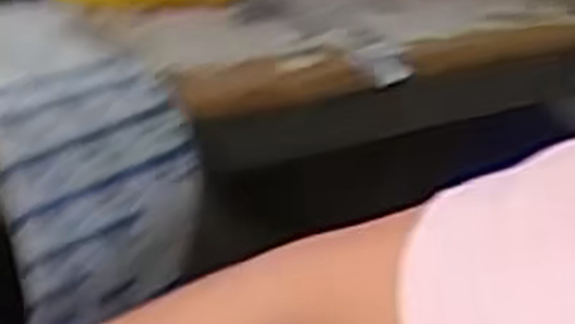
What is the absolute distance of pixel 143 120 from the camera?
56.1 cm

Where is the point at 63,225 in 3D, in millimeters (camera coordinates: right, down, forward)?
(-111, 32, 533)

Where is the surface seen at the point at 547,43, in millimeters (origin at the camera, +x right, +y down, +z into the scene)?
(171, -79, 755)

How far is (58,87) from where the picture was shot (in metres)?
0.553

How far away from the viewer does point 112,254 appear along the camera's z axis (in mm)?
557

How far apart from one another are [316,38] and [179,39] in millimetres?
85

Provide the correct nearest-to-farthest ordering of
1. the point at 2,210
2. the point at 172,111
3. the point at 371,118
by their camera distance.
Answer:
the point at 2,210, the point at 172,111, the point at 371,118

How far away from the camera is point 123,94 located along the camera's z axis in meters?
0.560

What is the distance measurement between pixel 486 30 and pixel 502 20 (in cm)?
3.4

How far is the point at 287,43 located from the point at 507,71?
5.75 inches

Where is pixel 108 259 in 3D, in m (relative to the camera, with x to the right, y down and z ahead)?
(-0.092, 0.050, 0.556)

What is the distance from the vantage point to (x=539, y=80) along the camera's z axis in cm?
74.0

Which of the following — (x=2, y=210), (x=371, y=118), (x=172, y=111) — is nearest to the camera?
(x=2, y=210)

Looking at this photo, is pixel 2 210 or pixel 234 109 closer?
pixel 2 210

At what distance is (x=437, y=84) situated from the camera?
67.6 centimetres

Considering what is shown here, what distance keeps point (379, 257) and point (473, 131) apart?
369 mm

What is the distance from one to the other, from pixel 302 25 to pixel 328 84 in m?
0.071

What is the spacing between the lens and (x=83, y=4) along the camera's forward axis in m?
0.659

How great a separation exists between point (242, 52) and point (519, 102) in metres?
0.194

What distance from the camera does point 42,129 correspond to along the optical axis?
0.529 m

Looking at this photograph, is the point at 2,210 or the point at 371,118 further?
the point at 371,118

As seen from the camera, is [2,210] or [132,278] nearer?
[2,210]

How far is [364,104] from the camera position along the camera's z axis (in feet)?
2.153
